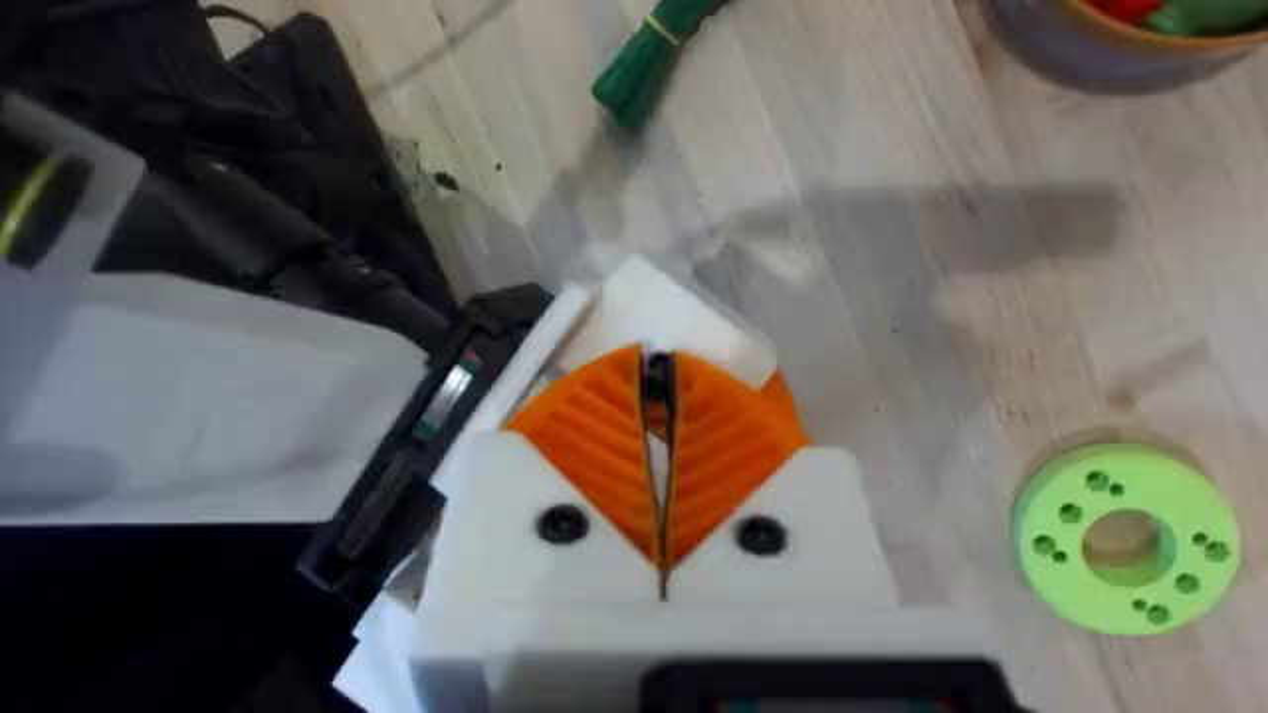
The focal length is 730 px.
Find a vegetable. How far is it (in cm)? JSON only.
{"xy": [654, 50], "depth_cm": 33.9}
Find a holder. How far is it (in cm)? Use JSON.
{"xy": [666, 307], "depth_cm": 19.6}
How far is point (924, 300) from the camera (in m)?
0.351
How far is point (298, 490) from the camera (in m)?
0.191
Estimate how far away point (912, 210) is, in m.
0.345
